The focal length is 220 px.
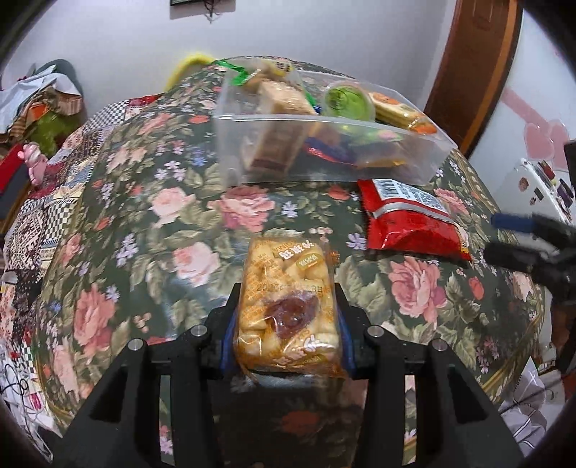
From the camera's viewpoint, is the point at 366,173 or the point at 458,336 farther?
the point at 366,173

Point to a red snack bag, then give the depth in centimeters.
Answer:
(406, 219), 15.9 centimeters

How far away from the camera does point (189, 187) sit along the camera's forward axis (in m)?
0.197

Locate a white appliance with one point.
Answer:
(532,187)

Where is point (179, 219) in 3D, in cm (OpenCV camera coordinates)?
(-9.0, -1.1, 16.8)

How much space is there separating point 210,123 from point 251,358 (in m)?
0.278

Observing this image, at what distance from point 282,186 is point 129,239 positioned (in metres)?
0.145

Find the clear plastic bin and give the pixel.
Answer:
[306, 169]

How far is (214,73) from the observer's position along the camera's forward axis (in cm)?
45.8

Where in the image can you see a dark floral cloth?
(162, 215)

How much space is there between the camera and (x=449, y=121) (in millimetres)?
1472

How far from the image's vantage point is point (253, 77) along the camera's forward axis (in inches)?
6.71

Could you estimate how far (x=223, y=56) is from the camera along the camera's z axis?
107.0 centimetres

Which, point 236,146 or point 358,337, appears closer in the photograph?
point 358,337

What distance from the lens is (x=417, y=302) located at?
14.0cm

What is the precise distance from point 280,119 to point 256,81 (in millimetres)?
69

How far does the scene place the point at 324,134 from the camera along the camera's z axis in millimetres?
165

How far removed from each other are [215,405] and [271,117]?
0.190 metres

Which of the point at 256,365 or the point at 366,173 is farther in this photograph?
the point at 366,173

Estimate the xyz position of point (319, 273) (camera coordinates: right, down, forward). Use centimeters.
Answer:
(1.5, 2.0, 10.4)

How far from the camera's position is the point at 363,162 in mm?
201
